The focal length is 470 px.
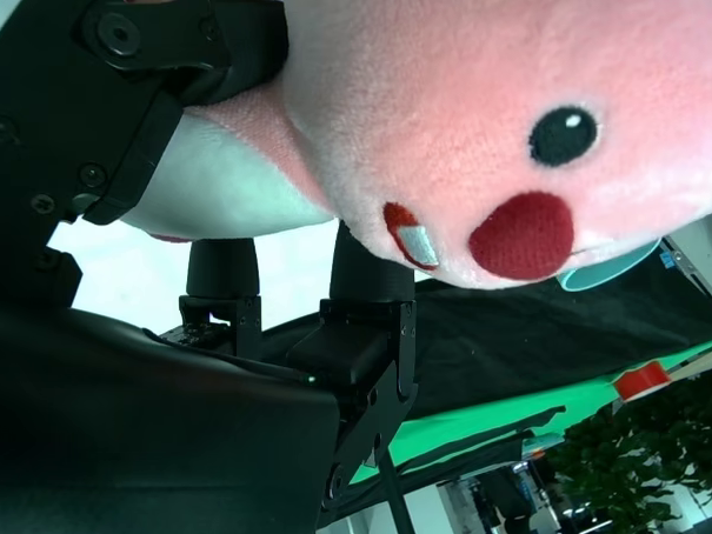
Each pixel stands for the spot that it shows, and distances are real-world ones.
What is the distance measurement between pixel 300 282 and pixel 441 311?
1.401 ft

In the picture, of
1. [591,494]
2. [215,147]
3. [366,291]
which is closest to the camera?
[215,147]

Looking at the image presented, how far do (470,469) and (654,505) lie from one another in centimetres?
264.7

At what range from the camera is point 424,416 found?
2.331 ft

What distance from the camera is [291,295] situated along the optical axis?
1.359ft

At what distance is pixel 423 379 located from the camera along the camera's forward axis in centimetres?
74.3

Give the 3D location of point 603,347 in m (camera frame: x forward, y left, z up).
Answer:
(0.777, -0.416, -0.136)

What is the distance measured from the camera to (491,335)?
77.3 cm

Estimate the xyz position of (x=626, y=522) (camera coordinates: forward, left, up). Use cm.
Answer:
(294.5, -175.0, -165.7)

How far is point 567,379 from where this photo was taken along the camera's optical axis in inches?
30.00

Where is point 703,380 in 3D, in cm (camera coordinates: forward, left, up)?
(279.5, -211.4, -69.2)

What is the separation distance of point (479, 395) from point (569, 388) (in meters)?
0.162

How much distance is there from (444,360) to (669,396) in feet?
9.687

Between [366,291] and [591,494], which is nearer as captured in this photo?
[366,291]

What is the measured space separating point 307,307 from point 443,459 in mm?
668

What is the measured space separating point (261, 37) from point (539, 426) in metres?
1.093

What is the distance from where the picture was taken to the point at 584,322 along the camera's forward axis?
787 mm

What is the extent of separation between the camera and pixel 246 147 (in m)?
0.085

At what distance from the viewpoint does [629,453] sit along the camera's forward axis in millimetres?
2956

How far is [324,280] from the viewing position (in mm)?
416

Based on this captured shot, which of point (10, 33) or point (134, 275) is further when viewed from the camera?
point (134, 275)

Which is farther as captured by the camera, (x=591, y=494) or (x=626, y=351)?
(x=591, y=494)

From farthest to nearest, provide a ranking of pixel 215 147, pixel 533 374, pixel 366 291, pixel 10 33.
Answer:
pixel 533 374 > pixel 366 291 > pixel 215 147 > pixel 10 33
